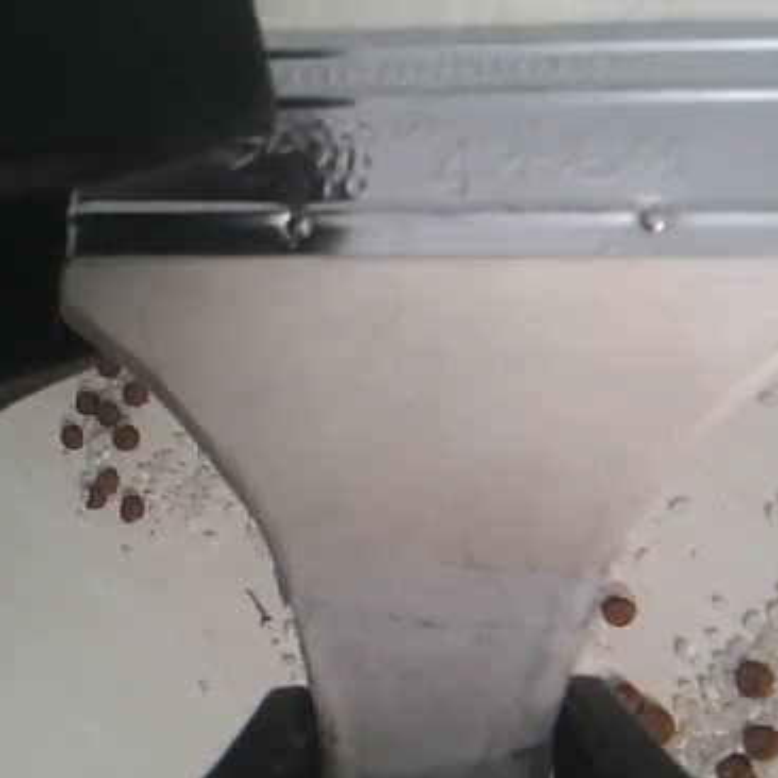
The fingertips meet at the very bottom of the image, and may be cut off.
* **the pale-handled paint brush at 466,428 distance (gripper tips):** 4.7 centimetres
